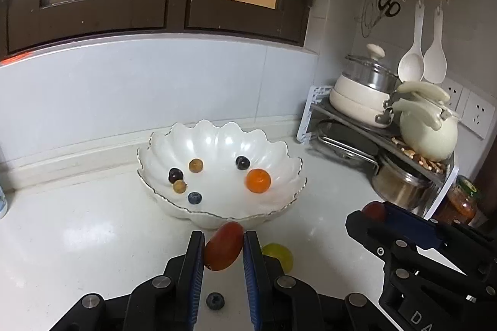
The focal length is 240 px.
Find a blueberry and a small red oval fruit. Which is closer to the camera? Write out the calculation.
Blueberry: pixel (216, 302), depth: about 24.8 cm
Small red oval fruit: pixel (224, 246), depth: about 11.6 cm
Depths: 11.6 < 24.8
Closer: small red oval fruit
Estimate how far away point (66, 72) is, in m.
0.313
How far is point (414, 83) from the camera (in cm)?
34.8
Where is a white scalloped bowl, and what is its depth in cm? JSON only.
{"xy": [220, 182], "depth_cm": 44.2}
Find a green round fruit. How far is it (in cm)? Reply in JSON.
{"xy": [273, 250], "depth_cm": 28.3}
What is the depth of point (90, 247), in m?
0.293
